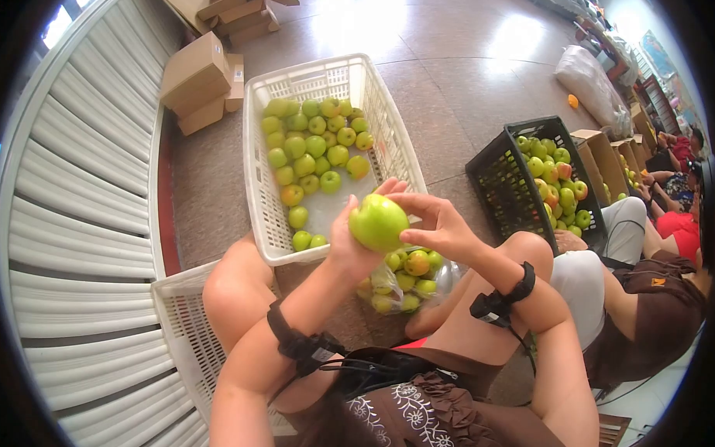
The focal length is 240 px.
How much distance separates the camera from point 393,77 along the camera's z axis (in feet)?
2.829

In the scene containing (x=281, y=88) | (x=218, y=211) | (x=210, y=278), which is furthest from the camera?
(x=218, y=211)

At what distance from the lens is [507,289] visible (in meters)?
0.266

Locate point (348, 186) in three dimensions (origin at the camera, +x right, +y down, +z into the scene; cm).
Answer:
(-3.0, -11.6, 75.2)

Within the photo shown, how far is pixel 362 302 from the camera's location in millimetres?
716

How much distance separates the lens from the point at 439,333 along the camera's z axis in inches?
17.29

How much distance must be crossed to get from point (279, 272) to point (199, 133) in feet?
2.296

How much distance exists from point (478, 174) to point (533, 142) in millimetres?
242

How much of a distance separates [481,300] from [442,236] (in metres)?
0.126

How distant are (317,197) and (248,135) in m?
0.314

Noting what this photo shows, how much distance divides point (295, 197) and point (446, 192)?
0.495 metres

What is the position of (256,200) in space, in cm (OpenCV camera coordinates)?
(-22.2, -4.9, 48.9)

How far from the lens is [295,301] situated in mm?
264

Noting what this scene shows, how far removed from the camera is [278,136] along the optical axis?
2.135 feet

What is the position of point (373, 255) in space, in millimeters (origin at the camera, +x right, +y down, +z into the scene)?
(20, 40, 302)

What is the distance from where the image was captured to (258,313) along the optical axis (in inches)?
10.87

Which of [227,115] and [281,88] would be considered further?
[227,115]

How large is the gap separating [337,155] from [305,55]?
67.5 centimetres

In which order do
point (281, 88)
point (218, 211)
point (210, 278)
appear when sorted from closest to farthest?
point (210, 278)
point (281, 88)
point (218, 211)

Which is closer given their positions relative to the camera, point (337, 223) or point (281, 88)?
point (337, 223)

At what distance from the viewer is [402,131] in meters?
0.510

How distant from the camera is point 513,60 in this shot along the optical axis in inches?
38.65

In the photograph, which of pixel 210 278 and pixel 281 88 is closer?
pixel 210 278
